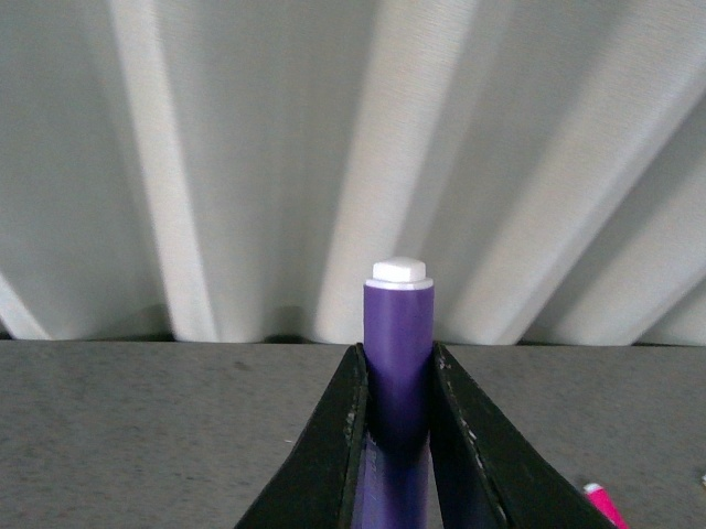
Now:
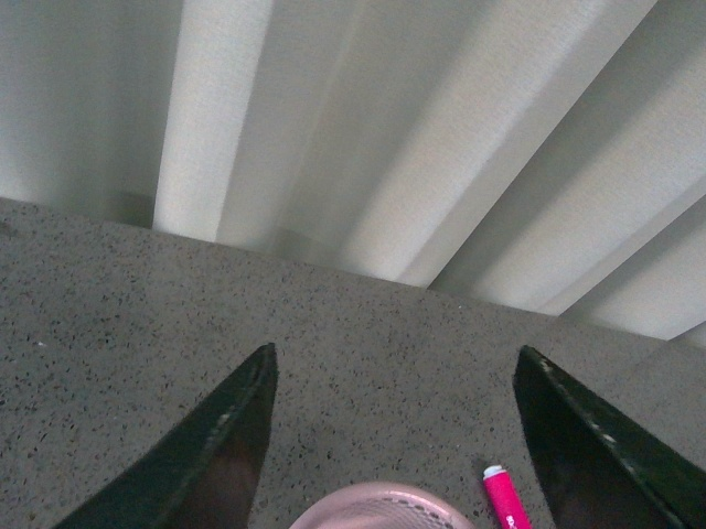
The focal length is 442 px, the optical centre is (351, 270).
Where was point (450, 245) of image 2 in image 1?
[535, 313]
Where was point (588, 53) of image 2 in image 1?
[617, 196]
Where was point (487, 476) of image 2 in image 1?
[593, 490]
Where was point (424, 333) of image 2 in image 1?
[525, 380]
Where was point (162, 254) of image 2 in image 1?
[334, 360]
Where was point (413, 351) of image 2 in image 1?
[520, 397]
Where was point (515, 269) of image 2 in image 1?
[591, 314]
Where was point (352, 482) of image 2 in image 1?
hidden
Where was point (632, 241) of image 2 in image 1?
[686, 286]
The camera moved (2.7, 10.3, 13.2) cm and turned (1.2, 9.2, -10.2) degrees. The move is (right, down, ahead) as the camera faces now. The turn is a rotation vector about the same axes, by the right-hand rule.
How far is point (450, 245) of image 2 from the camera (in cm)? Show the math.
Same point in image 1: (535, 313)
Lens distortion: small
Corrected for the turn = (535, 313) rotated by (-1.2, -9.2, 10.2) degrees = (446, 344)
Parallax in y = 344 − 245 = 99 px
Pixels from centre = 344 − 270 = 74 px
Depth = (focal length × move down − pixels from centre × move ahead) / parallax = (442 × 10.3 − 74 × 13.2) / 99 = (4552.6 − 976.8) / 99 = 3575.8 / 99 = 36.1 cm
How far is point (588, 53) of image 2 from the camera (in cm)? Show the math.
Same point in image 1: (617, 196)
Lens distortion: small
Corrected for the turn = (617, 196) rotated by (-1.2, -9.2, 10.2) degrees = (535, 249)
Parallax in y = 249 − 53 = 196 px
Pixels from centre = 249 − 270 = -21 px
Depth = (focal length × move down − pixels from centre × move ahead) / parallax = (442 × 10.3 − (-21) × 13.2) / 196 = (4552.6 − (-277.2)) / 196 = 4829.8 / 196 = 24.6 cm
